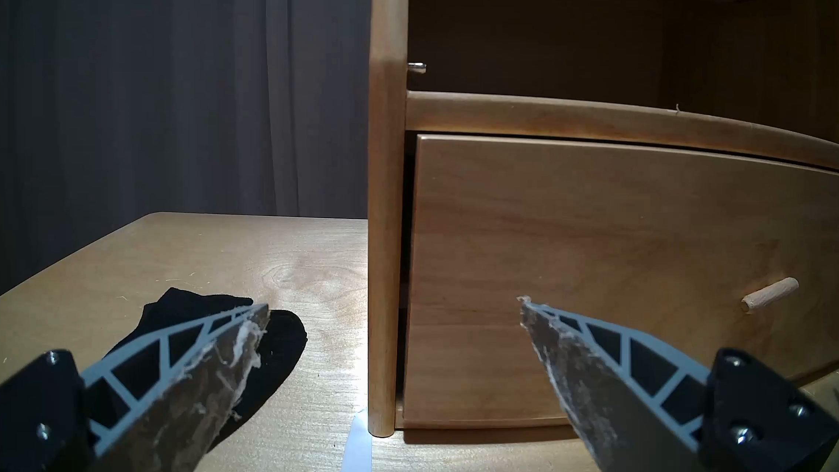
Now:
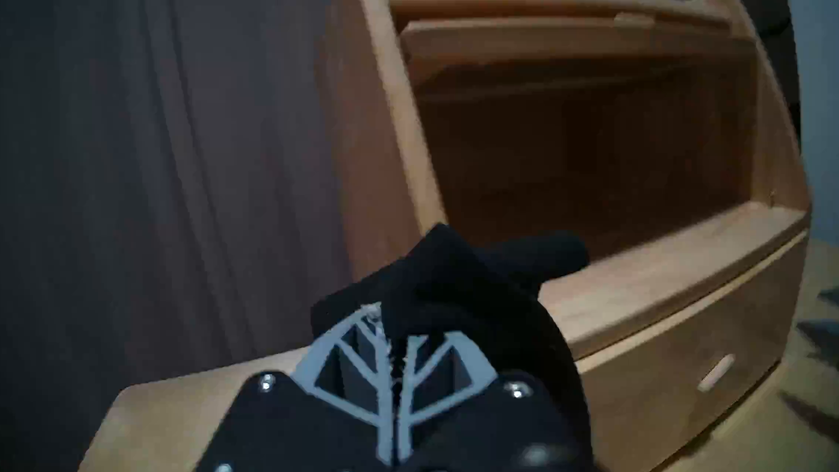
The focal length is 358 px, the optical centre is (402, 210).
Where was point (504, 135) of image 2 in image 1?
[589, 44]
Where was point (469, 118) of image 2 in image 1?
[551, 14]
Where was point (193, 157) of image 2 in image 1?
[284, 50]
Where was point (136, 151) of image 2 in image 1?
[235, 35]
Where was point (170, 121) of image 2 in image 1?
[270, 12]
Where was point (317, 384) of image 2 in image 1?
on the gripper
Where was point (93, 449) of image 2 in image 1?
[97, 243]
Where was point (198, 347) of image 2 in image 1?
hidden
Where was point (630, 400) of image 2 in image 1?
[626, 244]
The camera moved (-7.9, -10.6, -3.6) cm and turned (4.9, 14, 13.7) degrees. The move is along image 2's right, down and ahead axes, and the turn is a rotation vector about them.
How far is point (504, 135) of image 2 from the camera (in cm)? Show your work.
Same point in image 1: (589, 44)
Lens distortion: too large to triangulate
Depth by eye ~ 55.1 cm
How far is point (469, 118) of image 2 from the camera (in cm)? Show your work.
Same point in image 1: (551, 14)
Lens distortion: too large to triangulate
Depth by eye ~ 52.9 cm
